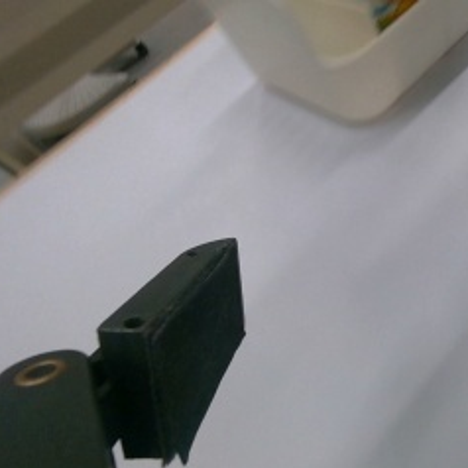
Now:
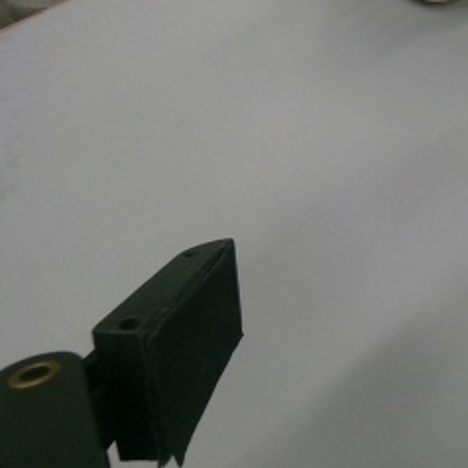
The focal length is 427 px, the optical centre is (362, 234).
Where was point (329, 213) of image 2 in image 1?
[271, 393]
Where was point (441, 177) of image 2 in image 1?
[376, 336]
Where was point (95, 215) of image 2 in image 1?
hidden
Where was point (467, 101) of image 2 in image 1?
[396, 236]
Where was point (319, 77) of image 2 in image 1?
[256, 227]
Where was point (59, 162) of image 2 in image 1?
hidden
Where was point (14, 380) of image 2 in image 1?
on the gripper
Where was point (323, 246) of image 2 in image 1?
[267, 435]
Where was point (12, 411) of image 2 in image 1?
on the gripper
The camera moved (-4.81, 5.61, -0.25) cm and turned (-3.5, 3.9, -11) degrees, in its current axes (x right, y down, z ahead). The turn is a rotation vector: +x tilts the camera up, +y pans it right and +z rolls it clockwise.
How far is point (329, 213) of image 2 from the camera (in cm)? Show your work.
In image 1: (271, 393)
Lens distortion: small
Without the rotation = (271, 393) rotated by (3.5, -3.9, 11) degrees = (216, 344)
Disparity in y = 344 - 213 = 131 px
Pixels from centre = 344 - 234 = 110 px
Depth = (focal length · move down - pixels from centre · move ahead) / disparity = (427 · 5.61 - 110 · (-0.25)) / 131 = (2395.47 - (-27.5)) / 131 = 2422.97 / 131 = 18.5 cm
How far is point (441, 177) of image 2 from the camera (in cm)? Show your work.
In image 1: (376, 336)
Lens distortion: small
Without the rotation = (376, 336) rotated by (3.5, -3.9, 11) degrees = (330, 307)
Disparity in y = 307 - 177 = 130 px
Pixels from centre = 307 - 234 = 73 px
Depth = (focal length · move down - pixels from centre · move ahead) / disparity = (427 · 5.61 - 73 · (-0.25)) / 130 = (2395.47 - (-18.25)) / 130 = 2413.72 / 130 = 18.6 cm
